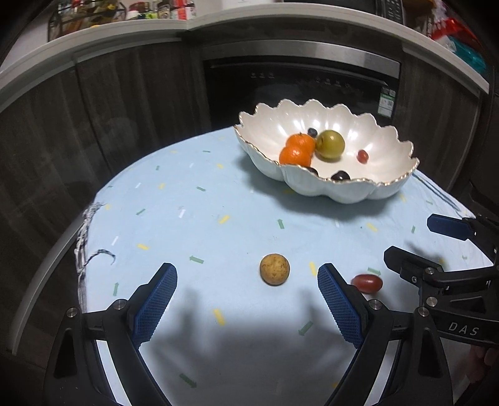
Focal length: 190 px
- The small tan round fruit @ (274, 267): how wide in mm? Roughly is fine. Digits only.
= 25
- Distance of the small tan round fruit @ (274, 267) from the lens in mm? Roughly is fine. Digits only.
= 151
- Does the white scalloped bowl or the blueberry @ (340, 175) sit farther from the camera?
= white scalloped bowl
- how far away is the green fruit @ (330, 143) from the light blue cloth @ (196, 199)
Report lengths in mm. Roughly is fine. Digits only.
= 210
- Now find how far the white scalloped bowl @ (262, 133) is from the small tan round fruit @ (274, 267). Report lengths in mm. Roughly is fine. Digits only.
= 239
